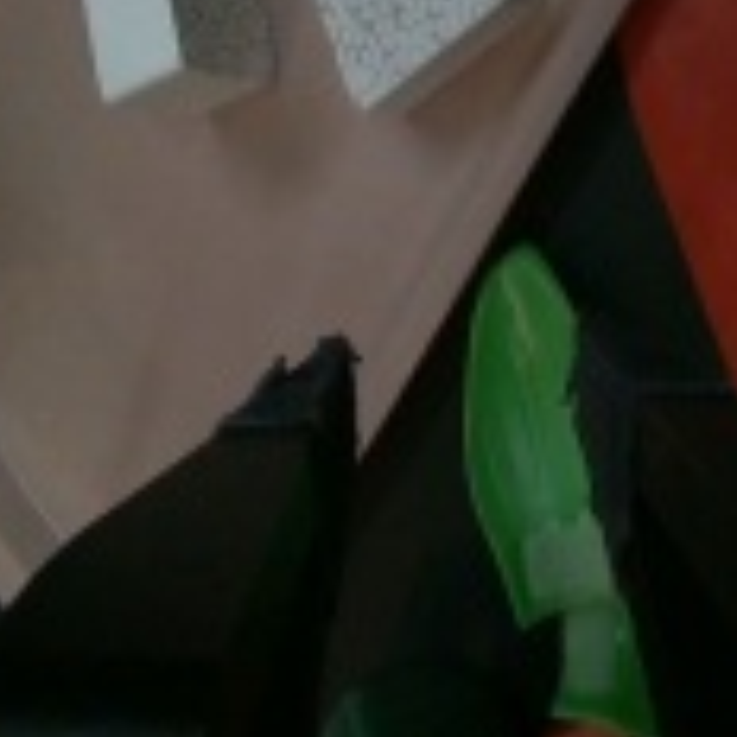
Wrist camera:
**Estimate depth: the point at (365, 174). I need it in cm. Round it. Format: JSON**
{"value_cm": 22}

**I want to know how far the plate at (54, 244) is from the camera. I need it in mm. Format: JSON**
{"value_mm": 271}

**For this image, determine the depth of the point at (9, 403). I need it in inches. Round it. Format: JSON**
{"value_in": 11}

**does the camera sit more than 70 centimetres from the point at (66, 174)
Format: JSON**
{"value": false}

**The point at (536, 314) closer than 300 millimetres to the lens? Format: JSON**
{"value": true}

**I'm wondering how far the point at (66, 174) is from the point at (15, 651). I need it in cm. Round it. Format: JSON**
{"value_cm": 20}

